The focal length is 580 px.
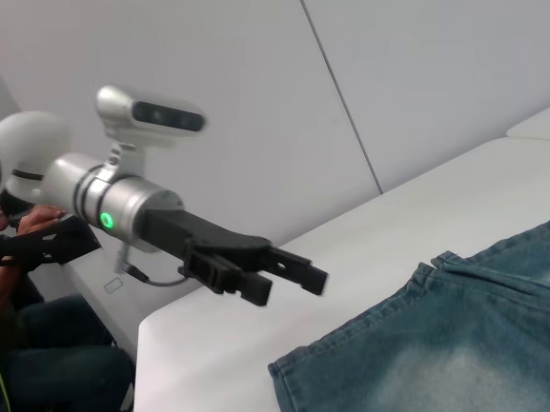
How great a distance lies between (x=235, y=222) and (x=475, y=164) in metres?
0.337

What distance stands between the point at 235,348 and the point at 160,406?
89 mm

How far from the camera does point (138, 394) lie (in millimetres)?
583

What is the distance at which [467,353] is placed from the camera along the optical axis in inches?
16.05

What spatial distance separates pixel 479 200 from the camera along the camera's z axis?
656 mm

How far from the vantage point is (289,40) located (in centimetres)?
77.0

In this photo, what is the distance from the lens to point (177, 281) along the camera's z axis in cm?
81.1

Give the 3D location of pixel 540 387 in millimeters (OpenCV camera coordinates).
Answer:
(160, 110, 348)

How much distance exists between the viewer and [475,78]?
83.4cm

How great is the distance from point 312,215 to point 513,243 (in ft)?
1.159

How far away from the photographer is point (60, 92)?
73.0 cm

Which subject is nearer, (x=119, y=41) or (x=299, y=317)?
(x=299, y=317)

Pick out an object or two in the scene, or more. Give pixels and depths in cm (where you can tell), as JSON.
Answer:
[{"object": "shorts", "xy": [475, 357], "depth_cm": 40.0}, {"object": "seated person", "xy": [26, 357]}]

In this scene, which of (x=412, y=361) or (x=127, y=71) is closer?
(x=412, y=361)

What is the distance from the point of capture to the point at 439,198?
716 mm

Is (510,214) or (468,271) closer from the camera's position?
(468,271)

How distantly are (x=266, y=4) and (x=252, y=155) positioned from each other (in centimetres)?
19.8

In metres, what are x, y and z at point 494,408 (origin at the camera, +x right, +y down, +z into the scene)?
(0.133, 0.123, 0.351)
